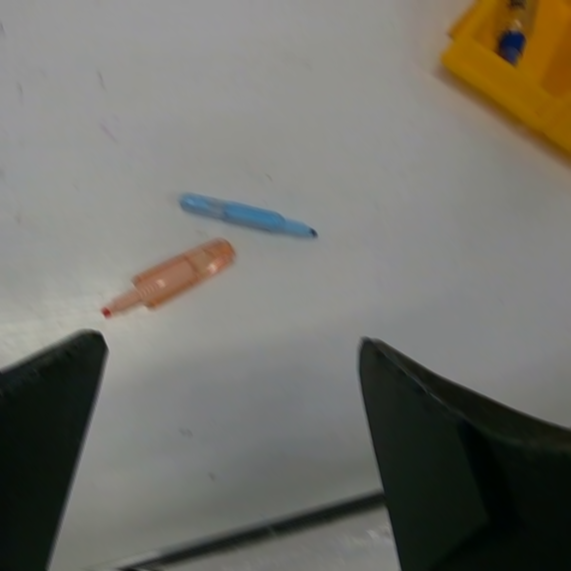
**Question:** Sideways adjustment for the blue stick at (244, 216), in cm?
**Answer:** That's 0.2 centimeters to the right.

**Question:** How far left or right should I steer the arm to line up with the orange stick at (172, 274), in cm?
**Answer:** About 5.4 centimeters to the left, I think.

